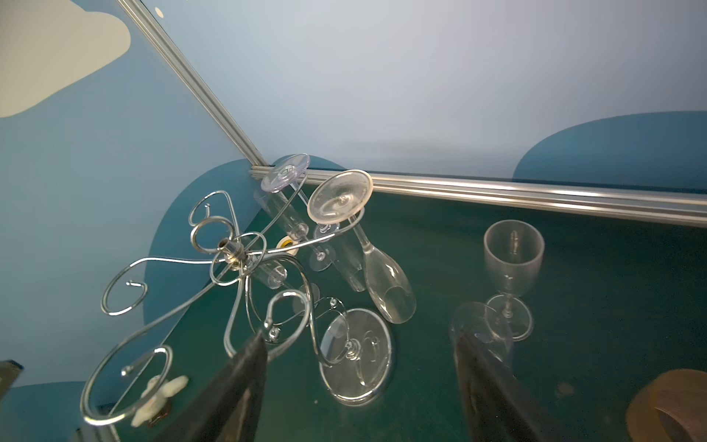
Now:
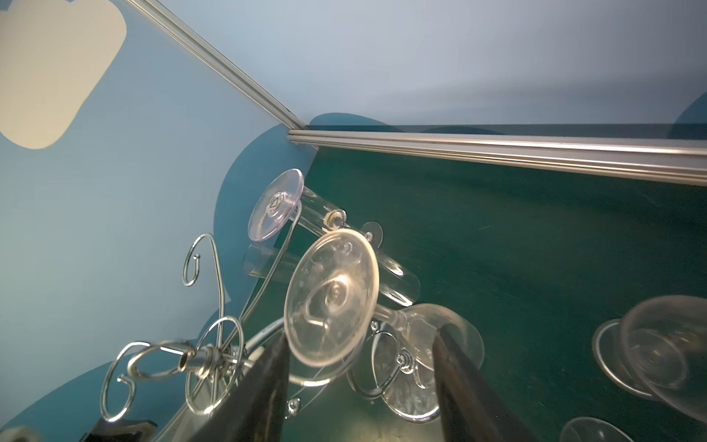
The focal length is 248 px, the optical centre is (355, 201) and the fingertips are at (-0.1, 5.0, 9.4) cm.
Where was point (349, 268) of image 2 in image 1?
[351, 186]
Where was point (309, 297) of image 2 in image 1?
[323, 205]
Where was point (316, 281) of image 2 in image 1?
[329, 197]
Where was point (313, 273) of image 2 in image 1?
[327, 193]
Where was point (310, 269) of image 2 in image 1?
[324, 192]
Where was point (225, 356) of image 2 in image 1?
[248, 252]
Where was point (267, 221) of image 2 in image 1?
[277, 180]
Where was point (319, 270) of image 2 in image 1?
[330, 191]
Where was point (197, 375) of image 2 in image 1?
[228, 259]
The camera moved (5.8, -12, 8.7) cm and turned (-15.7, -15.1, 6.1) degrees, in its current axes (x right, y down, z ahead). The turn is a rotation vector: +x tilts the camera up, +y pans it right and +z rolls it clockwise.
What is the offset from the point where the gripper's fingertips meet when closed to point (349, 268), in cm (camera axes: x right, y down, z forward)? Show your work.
Same point in image 1: (351, 186)
Lens distortion: small
Without the rotation = (351, 186) rotated by (15.7, 15.1, -6.1) degrees = (414, 110)
Disparity in y = 110 − 268 = -158 px
Pixels from centre = 110 − 201 = -91 px
Depth = (focal length × move down − pixels from centre × move ahead) / disparity = (248 × (-12) − (-91) × 8.7) / (-158) = (-2976 − (-791.7)) / (-158) = -2184.3 / (-158) = 13.8 cm
Right of the camera ≈ -0.4 cm
Down from the camera ≈ 3.5 cm
Offset = (right, down, depth) − fingertips = (-0.4, 3.5, 13.8) − (-0.1, 5.0, 9.4) = (-0.3, -1.5, 4.4) cm
Would the fingertips close on that exact spot? no
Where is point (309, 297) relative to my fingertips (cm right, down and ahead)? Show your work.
Same point in image 1: (323, 205)
Lens distortion: small
Without the rotation = (323, 205) rotated by (15.7, 15.1, -6.1) degrees = (386, 135)
Disparity in y = 135 − 297 = -162 px
Pixels from centre = 135 − 201 = -66 px
Depth = (focal length × move down − pixels from centre × move ahead) / disparity = (248 × (-12) − (-66) × 8.7) / (-162) = (-2976 − (-574.2)) / (-162) = -2401.8 / (-162) = 14.8 cm
Right of the camera ≈ -2.8 cm
Down from the camera ≈ 5.4 cm
Offset = (right, down, depth) − fingertips = (-2.8, 5.4, 14.8) − (-0.1, 5.0, 9.4) = (-2.7, 0.4, 5.4) cm
Would the fingertips close on that exact spot? no
